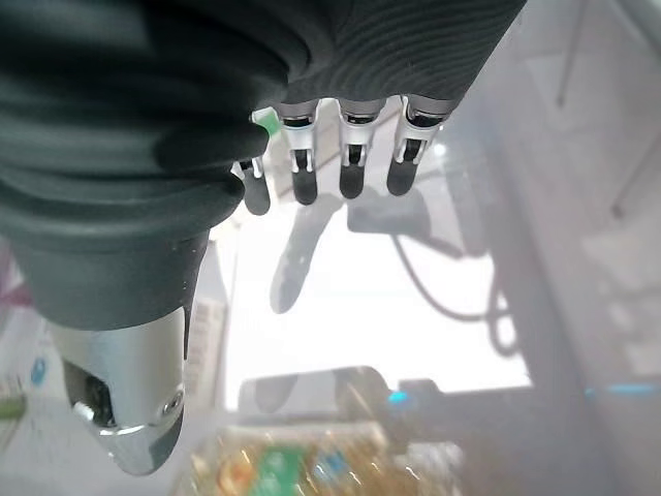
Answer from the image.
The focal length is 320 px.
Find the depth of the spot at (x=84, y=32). 3.9 cm.
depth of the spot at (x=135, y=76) 4.4 cm.
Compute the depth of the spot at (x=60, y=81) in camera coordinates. 4.1 cm.
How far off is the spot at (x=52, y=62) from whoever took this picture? 3.9 cm.
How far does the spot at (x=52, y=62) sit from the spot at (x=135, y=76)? 0.9 cm.
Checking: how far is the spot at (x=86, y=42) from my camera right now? 3.9 cm.
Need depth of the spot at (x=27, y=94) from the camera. 4.0 cm.
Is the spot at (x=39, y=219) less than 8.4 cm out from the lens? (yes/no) Yes.
